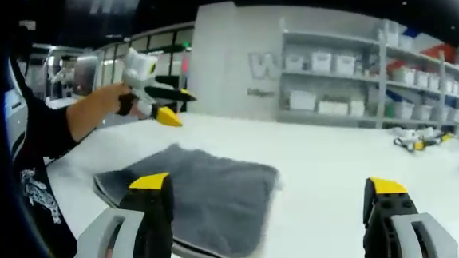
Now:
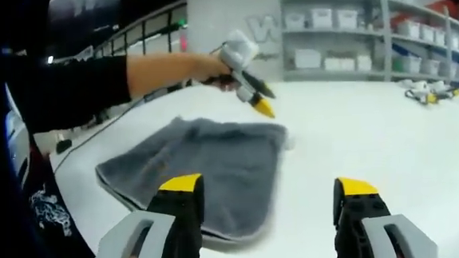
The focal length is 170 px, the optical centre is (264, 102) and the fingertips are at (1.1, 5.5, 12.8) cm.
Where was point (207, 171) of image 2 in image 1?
[202, 200]
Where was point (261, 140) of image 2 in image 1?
[254, 178]
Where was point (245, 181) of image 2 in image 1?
[238, 214]
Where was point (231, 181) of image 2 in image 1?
[226, 212]
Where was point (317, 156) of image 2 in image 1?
[304, 197]
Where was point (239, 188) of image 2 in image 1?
[232, 218]
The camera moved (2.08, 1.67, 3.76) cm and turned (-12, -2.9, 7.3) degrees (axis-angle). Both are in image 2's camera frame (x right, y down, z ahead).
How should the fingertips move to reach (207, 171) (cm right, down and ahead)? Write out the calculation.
In image 1: (202, 200)
Lens distortion: too large to triangulate
Estimated depth ≈ 27.6 cm
Right of the camera ≈ -10.4 cm
Down from the camera ≈ 12.4 cm
Offset = (right, down, depth) - fingertips = (-10.4, 12.4, 27.6) - (1.1, 5.5, 12.8) = (-11.5, 6.9, 14.8) cm
Between the fingers? no
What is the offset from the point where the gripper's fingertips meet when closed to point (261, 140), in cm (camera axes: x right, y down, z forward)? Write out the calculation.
In image 1: (254, 178)
Lens distortion: small
Without the rotation = (254, 178) rotated by (12, 2.9, -7.3) degrees = (270, 139)
Disparity in x = 270 - 261 = 9 px, too small to triangulate
Estimated depth ≈ 37.8 cm
Right of the camera ≈ -0.7 cm
Down from the camera ≈ 8.7 cm
Offset = (right, down, depth) - fingertips = (-0.7, 8.7, 37.8) - (1.1, 5.5, 12.8) = (-1.8, 3.2, 25.0) cm
Between the fingers? no
